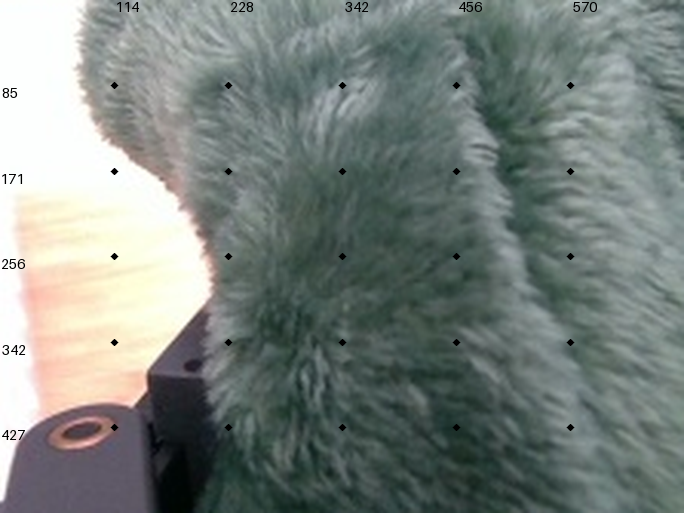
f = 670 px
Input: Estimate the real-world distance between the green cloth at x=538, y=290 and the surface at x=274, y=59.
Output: 1.4 inches.
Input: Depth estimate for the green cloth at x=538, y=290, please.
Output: 2.4 inches.
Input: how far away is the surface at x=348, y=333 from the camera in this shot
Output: 2.6 inches.
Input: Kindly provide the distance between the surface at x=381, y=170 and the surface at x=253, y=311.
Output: 0.8 inches.
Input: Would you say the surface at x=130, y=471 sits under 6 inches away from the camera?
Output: Yep.
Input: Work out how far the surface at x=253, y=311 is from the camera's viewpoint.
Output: 2.8 inches.
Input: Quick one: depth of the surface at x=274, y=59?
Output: 2.8 inches.
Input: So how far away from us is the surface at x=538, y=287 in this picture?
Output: 2.4 inches.
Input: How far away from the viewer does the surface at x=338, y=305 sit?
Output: 2.7 inches.
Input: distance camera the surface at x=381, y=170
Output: 2.6 inches.
